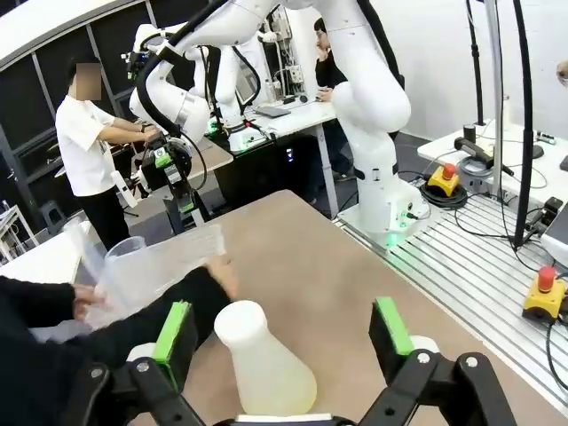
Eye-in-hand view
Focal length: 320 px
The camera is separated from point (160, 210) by 314 cm.
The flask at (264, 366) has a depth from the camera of 31 cm.
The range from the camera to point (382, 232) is 83 cm.
